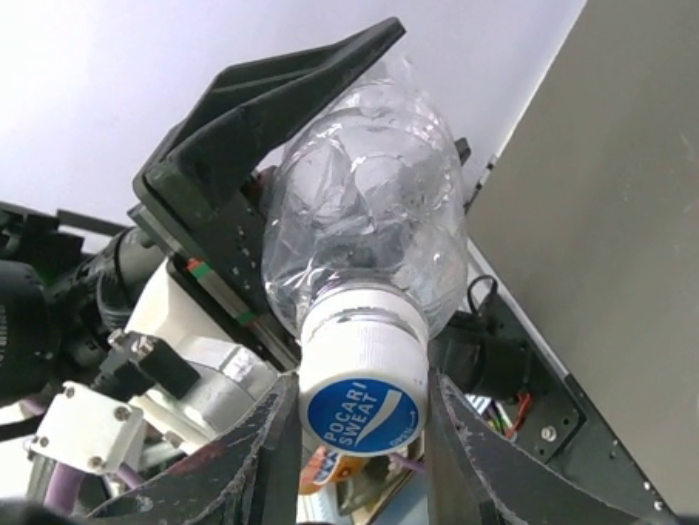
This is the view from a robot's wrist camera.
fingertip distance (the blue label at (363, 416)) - 0.7 inches
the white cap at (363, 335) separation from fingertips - 0.9 inches
